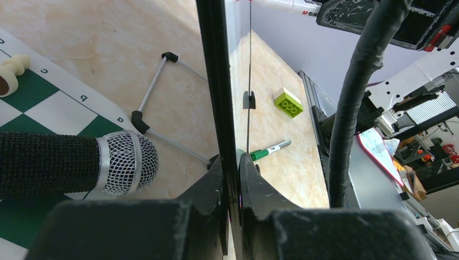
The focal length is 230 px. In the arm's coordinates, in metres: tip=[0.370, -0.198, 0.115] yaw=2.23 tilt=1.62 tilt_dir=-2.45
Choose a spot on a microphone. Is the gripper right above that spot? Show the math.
Microphone: pixel (51, 163)
Spot straight below the gripper: (161, 215)
Gap right in the picture ≈ -0.090 m
Gap up in the picture ≈ -0.009 m (measured parallel to the ground, though from here the point appears above the landing spot)
Picture right, in the arm's axes = (cos(yaw), sin(yaw)) = (cos(2.23), sin(2.23)) = (-0.612, 0.790)
Picture up, in the arm's axes = (-sin(yaw), cos(yaw)) = (-0.790, -0.612)
Move = gap right · picture right + gap up · picture up = -0.090 · (-0.612, 0.790) + (-0.009) · (-0.790, -0.612) = (0.062, -0.066) m
New position = tip + move = (0.370, -0.198) + (0.062, -0.066) = (0.432, -0.264) m
Distance to move = √(0.062² + (-0.066)²) = 0.091 m
Lined up (within 0.02 m)? 0.091 ≥ 0.02, so no
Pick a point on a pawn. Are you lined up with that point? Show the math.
Pawn: pixel (14, 65)
Spot straight below the gripper: (161, 215)
Gap right in the picture ≈ -0.150 m
Gap up in the picture ≈ 0.071 m
Picture right, in the arm's axes = (cos(yaw), sin(yaw)) = (cos(2.23), sin(2.23)) = (-0.612, 0.790)
Picture up, in the arm's axes = (-sin(yaw), cos(yaw)) = (-0.790, -0.612)
Move = gap right · picture right + gap up · picture up = -0.150 · (-0.612, 0.790) + 0.071 · (-0.790, -0.612) = (0.036, -0.162) m
New position = tip + move = (0.370, -0.198) + (0.036, -0.162) = (0.406, -0.360) m
Distance to move = √(0.036² + (-0.162)²) = 0.166 m
Lined up (within 0.02 m)? 0.166 ≥ 0.02, so no
